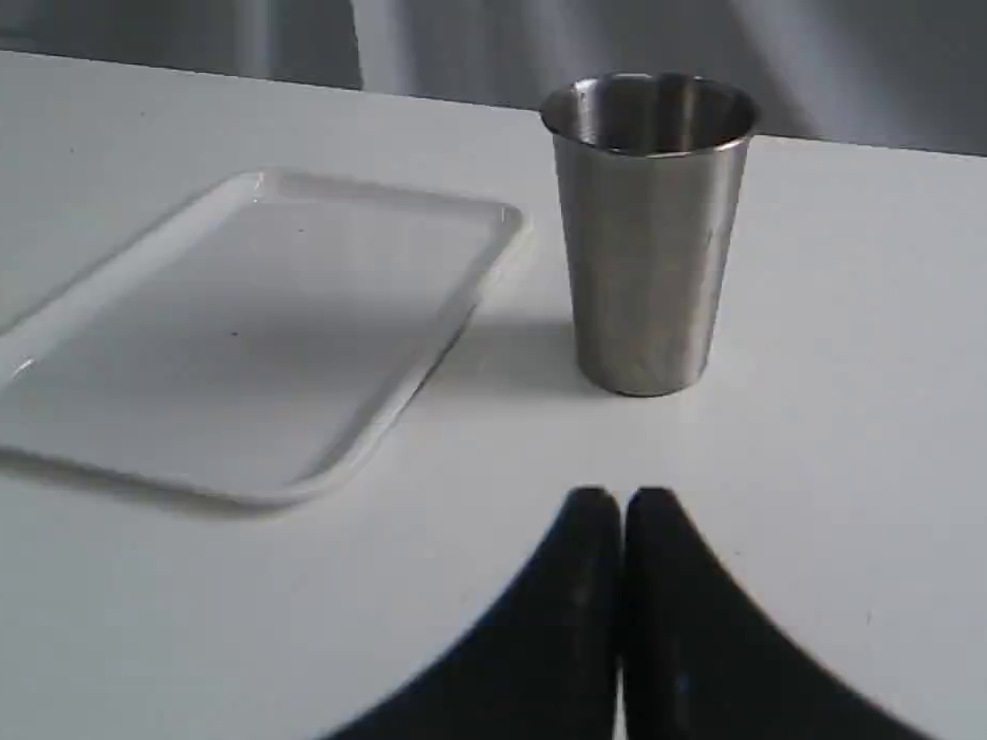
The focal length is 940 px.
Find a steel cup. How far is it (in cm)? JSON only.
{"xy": [650, 232], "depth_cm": 37.0}
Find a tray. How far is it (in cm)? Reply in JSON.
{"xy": [230, 338], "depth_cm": 44.8}
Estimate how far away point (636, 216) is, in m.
0.37
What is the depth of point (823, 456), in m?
0.40
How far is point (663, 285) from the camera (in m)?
0.39
